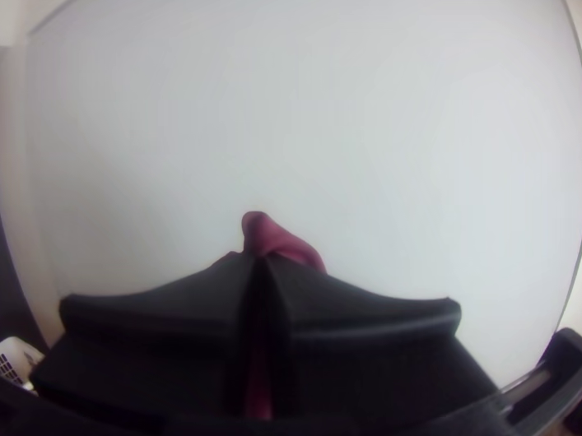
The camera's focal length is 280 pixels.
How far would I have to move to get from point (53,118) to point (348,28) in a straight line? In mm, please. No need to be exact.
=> Roughly 897 mm
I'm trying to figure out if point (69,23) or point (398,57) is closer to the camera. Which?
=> Point (398,57)
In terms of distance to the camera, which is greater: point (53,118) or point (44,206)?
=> Point (44,206)
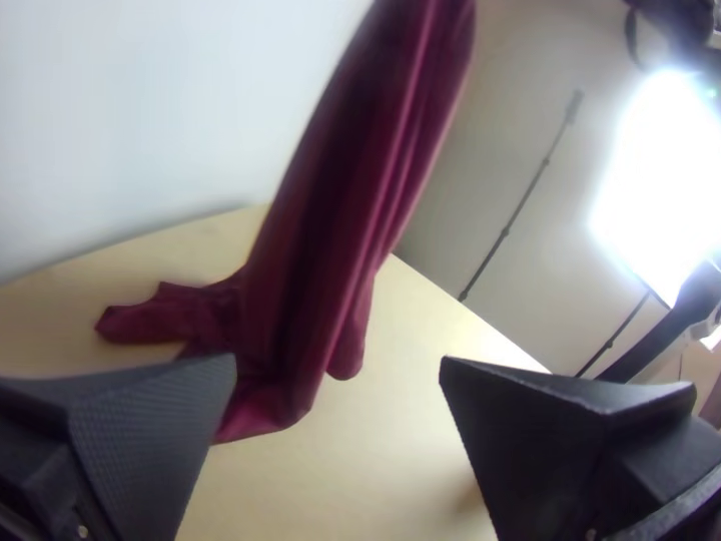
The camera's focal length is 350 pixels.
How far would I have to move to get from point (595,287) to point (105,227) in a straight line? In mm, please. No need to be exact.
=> Roughly 1740 mm
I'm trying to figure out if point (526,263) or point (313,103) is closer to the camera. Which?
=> Point (313,103)
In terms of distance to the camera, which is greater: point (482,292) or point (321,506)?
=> Point (482,292)
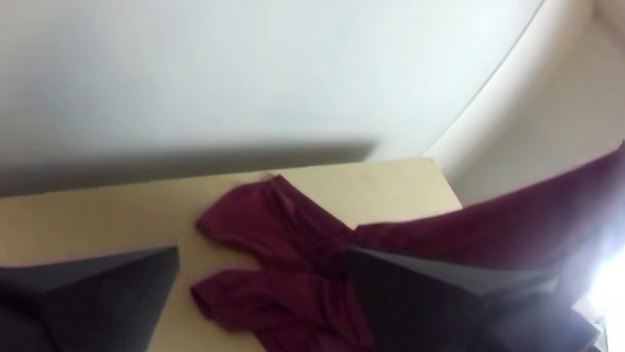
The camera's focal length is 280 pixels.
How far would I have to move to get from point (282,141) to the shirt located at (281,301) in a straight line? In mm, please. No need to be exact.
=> Roughly 360 mm
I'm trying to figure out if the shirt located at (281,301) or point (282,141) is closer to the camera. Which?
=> The shirt located at (281,301)
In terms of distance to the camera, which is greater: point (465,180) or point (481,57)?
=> Point (465,180)
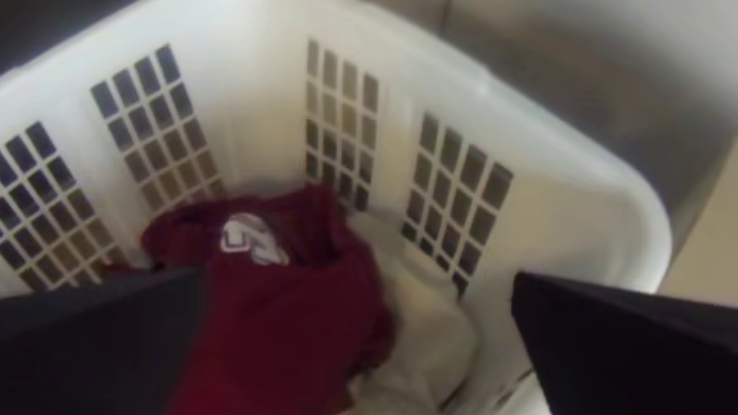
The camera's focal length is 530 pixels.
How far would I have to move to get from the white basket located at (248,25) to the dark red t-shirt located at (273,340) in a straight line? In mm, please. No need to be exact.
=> Roughly 262 mm
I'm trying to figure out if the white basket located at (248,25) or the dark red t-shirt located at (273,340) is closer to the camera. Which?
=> The dark red t-shirt
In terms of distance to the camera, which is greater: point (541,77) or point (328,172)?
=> Point (541,77)
